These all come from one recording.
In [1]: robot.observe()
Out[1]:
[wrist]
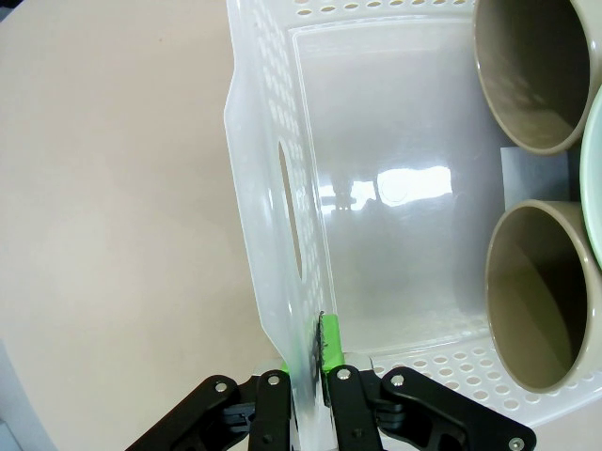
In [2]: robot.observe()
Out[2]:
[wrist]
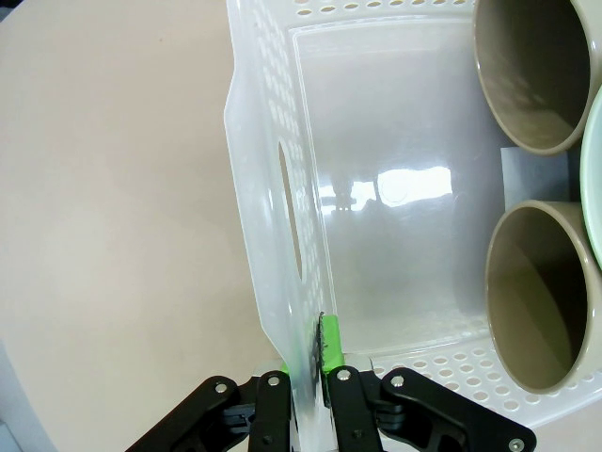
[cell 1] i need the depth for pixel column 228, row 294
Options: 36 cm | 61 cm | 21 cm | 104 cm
21 cm
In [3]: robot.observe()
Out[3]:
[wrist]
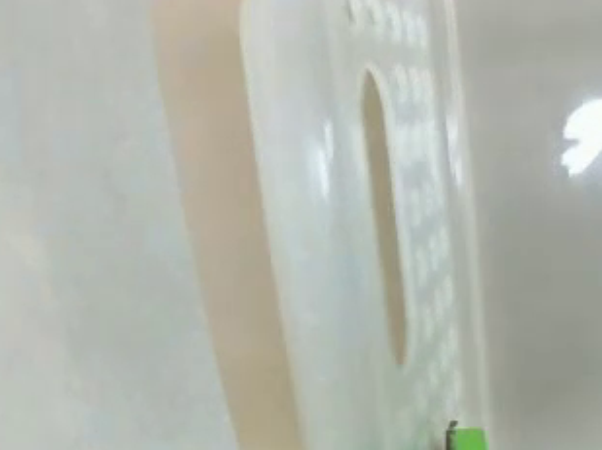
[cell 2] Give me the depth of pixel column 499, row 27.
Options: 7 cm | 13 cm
13 cm
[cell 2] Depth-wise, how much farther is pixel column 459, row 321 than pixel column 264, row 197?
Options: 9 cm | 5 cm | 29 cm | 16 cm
9 cm
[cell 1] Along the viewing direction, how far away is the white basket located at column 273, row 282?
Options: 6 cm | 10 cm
10 cm
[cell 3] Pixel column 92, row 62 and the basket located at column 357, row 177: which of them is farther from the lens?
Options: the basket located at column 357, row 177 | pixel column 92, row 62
pixel column 92, row 62
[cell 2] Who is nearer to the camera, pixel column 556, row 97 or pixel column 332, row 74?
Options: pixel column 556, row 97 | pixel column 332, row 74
pixel column 556, row 97
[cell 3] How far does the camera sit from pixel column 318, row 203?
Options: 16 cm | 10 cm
10 cm
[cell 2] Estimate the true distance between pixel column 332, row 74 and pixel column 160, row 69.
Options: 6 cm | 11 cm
11 cm
